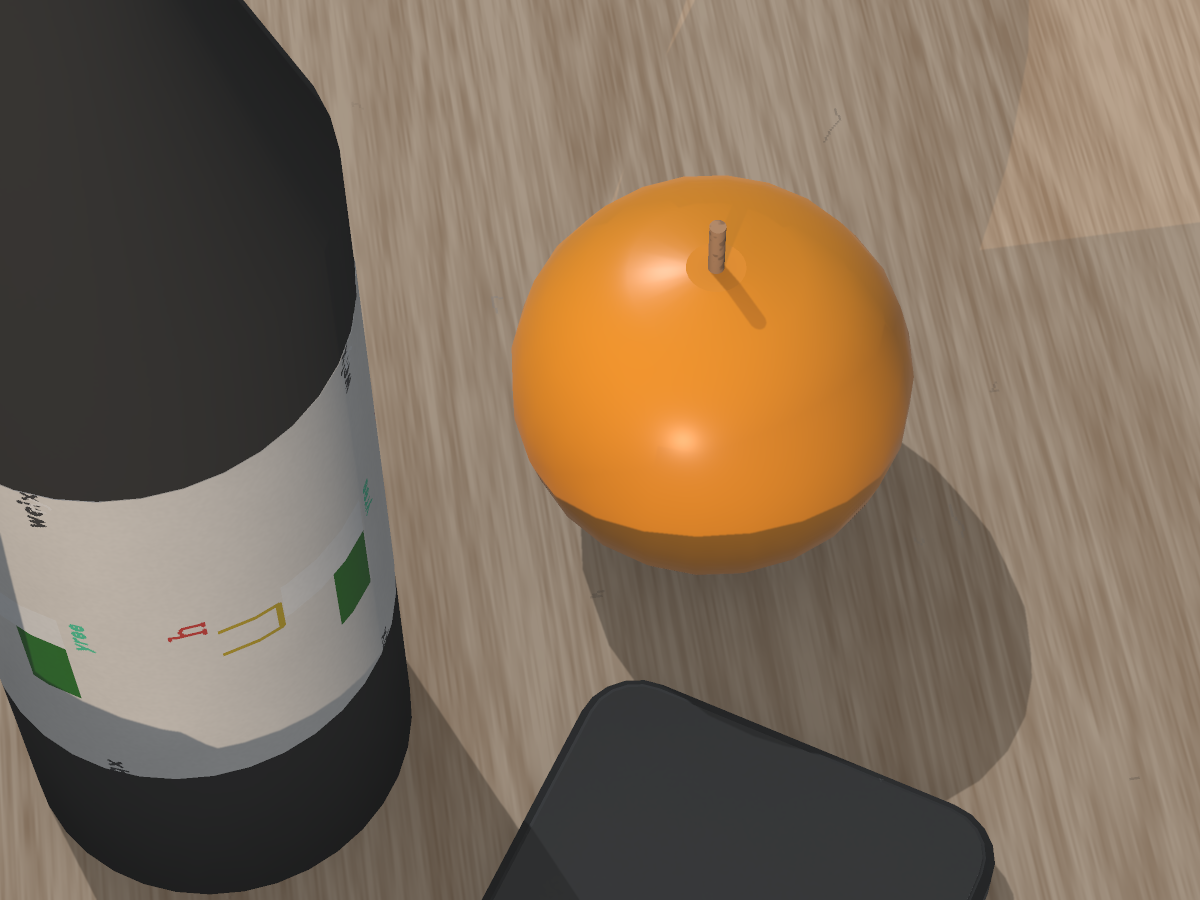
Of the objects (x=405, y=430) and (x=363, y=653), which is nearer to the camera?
(x=363, y=653)

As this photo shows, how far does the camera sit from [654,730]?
0.460 metres

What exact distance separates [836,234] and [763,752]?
0.080 m

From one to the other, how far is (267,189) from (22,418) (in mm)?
39

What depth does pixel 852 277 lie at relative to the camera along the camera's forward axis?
45.2cm

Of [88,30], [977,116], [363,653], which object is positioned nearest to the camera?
[88,30]

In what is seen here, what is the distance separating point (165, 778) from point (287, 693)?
0.025 m

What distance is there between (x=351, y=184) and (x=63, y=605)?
0.163 metres

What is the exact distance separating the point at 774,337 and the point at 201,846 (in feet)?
0.372

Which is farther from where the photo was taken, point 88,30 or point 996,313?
point 996,313

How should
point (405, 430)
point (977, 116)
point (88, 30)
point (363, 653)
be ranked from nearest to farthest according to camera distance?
point (88, 30) < point (363, 653) < point (405, 430) < point (977, 116)

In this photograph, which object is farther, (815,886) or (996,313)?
(996,313)

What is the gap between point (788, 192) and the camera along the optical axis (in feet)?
1.527

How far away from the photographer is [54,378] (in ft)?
1.104

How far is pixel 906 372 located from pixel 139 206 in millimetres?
167

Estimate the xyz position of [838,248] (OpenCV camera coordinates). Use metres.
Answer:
(0.036, -0.031, 0.454)

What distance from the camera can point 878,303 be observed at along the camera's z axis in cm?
45.4

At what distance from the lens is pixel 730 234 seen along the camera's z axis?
44.9 centimetres

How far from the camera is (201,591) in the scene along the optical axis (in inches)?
14.92

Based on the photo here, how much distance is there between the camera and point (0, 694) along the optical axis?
1.553ft

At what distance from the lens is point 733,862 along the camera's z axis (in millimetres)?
448

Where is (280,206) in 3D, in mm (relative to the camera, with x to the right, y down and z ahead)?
(-37, -28, 340)

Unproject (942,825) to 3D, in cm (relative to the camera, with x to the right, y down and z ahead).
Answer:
(5.2, 5.7, 45.1)
